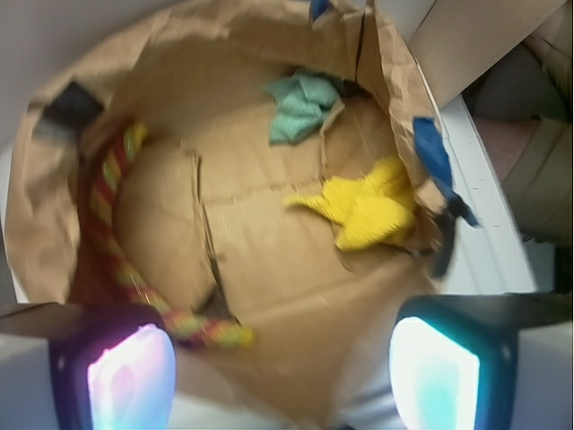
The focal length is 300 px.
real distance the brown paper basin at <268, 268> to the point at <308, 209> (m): 0.059
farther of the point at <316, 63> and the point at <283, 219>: point at <283, 219>
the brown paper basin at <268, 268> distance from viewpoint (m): 0.240
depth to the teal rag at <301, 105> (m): 0.236
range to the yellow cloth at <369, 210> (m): 0.198
